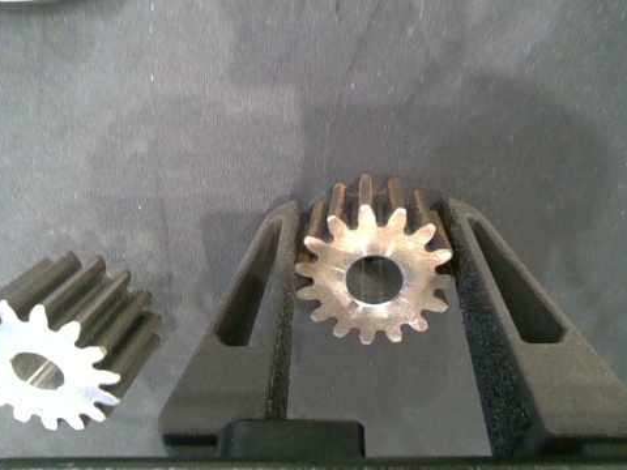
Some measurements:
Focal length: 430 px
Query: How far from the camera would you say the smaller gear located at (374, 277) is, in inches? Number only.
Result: 4.5
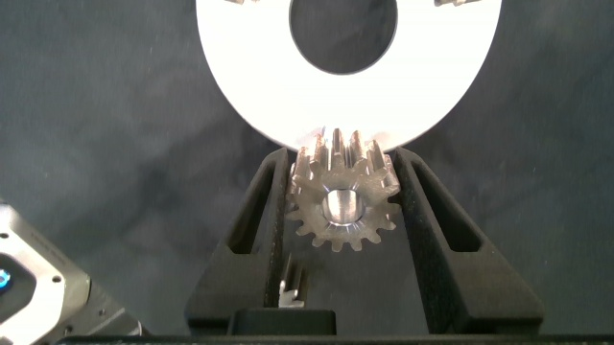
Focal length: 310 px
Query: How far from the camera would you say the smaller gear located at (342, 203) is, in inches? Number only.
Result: 4.2
